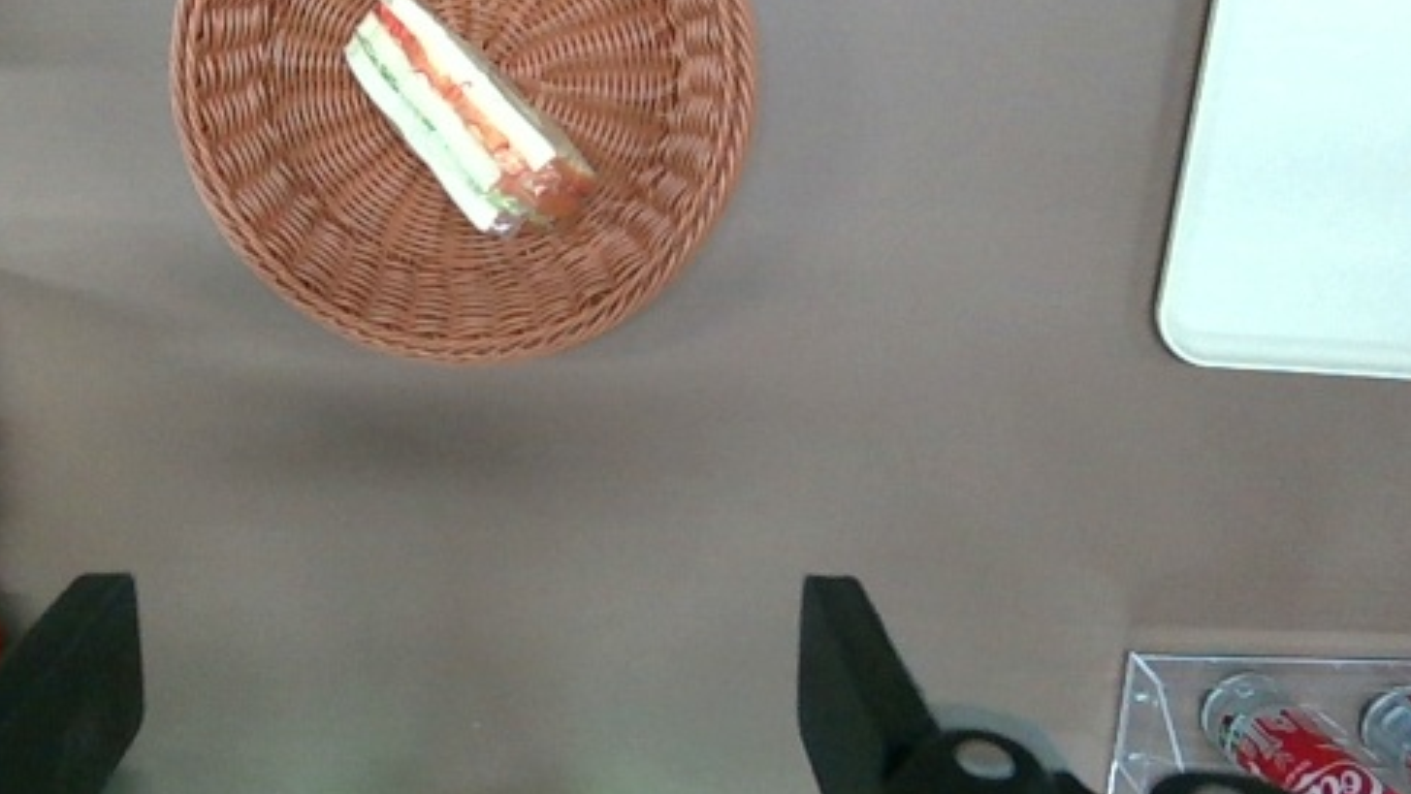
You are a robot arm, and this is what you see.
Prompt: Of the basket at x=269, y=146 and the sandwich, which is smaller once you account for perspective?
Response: The sandwich

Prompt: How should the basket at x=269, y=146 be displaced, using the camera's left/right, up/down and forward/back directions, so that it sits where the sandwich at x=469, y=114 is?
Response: Right 0.115 meters, up 0.008 meters and back 0.083 meters

